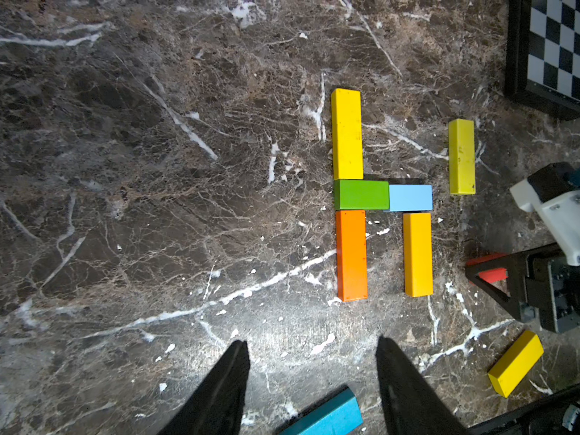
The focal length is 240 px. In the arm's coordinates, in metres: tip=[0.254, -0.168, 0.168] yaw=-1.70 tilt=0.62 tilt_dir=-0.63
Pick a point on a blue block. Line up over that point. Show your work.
Blue block: pixel (335, 419)
Where the gripper would land: (259, 277)
Error right in the image ≈ 0.076 m
Error up in the image ≈ -0.134 m
Image right, in the arm's axes = (cos(yaw), sin(yaw)) = (cos(-1.70), sin(-1.70)) = (-0.129, -0.992)
Image up, in the arm's axes = (-sin(yaw), cos(yaw)) = (0.992, -0.129)
Move = error right · image right + error up · image up = 0.076 · (-0.129, -0.992) + (-0.134) · (0.992, -0.129) = (-0.143, -0.058) m
Target = tip + move = (0.254, -0.168) + (-0.143, -0.058) = (0.111, -0.226) m
Distance to move = √((-0.143)² + (-0.058)²) = 0.154 m
Lined up to begin with (within 0.02 m)? 0.154 ≥ 0.02, so no
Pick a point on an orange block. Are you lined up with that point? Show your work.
Orange block: pixel (352, 274)
Where the gripper would land: (259, 277)
Error right in the image ≈ 0.095 m
Error up in the image ≈ -0.001 m
Image right, in the arm's axes = (cos(yaw), sin(yaw)) = (cos(-1.70), sin(-1.70)) = (-0.129, -0.992)
Image up, in the arm's axes = (-sin(yaw), cos(yaw)) = (0.992, -0.129)
Move = error right · image right + error up · image up = 0.095 · (-0.129, -0.992) + (-0.001) · (0.992, -0.129) = (-0.013, -0.094) m
Target = tip + move = (0.254, -0.168) + (-0.013, -0.094) = (0.241, -0.262) m
Distance to move = √((-0.013)² + (-0.094)²) = 0.095 m
Lined up (within 0.02 m)? 0.095 ≥ 0.02, so no
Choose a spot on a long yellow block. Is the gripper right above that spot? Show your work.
Long yellow block: pixel (512, 367)
Where the gripper would land: (259, 277)
Error right in the image ≈ 0.331 m
Error up in the image ≈ -0.129 m
Image right, in the arm's axes = (cos(yaw), sin(yaw)) = (cos(-1.70), sin(-1.70)) = (-0.129, -0.992)
Image up, in the arm's axes = (-sin(yaw), cos(yaw)) = (0.992, -0.129)
Move = error right · image right + error up · image up = 0.331 · (-0.129, -0.992) + (-0.129) · (0.992, -0.129) = (-0.171, -0.312) m
Target = tip + move = (0.254, -0.168) + (-0.171, -0.312) = (0.083, -0.480) m
Distance to move = √((-0.171)² + (-0.312)²) = 0.356 m
Lined up (within 0.02 m)? 0.356 ≥ 0.02, so no
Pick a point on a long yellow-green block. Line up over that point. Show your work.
Long yellow-green block: pixel (461, 127)
Where the gripper would land: (259, 277)
Error right in the image ≈ 0.250 m
Error up in the image ≈ 0.164 m
Image right, in the arm's axes = (cos(yaw), sin(yaw)) = (cos(-1.70), sin(-1.70)) = (-0.129, -0.992)
Image up, in the arm's axes = (-sin(yaw), cos(yaw)) = (0.992, -0.129)
Move = error right · image right + error up · image up = 0.250 · (-0.129, -0.992) + 0.164 · (0.992, -0.129) = (0.130, -0.269) m
Target = tip + move = (0.254, -0.168) + (0.130, -0.269) = (0.384, -0.437) m
Distance to move = √(0.130² + (-0.269)²) = 0.299 m
Lined up to begin with (within 0.02 m)? 0.299 ≥ 0.02, so no
